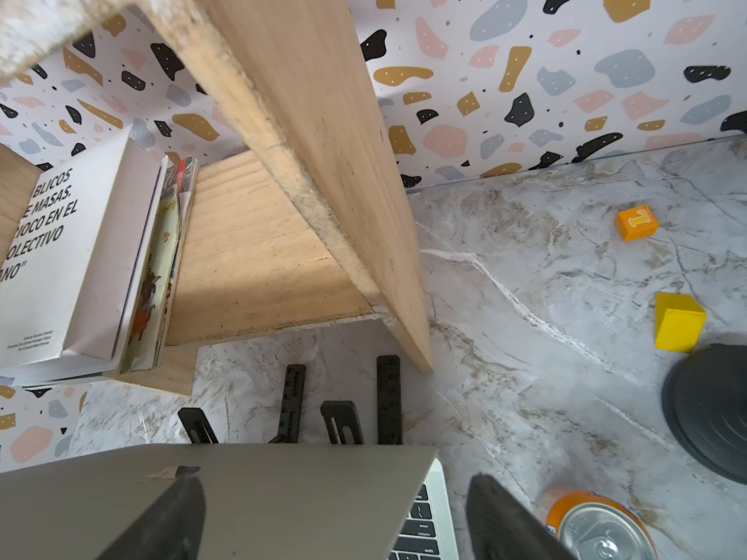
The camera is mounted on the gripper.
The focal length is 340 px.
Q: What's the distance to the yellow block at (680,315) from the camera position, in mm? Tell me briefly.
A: The yellow block at (680,315) appears at a camera distance of 334 mm.
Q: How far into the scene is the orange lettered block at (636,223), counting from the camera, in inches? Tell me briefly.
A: Looking through the camera, the orange lettered block at (636,223) is about 15.1 in away.
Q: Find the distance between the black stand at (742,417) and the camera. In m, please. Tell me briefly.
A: The depth of the black stand at (742,417) is 0.295 m.
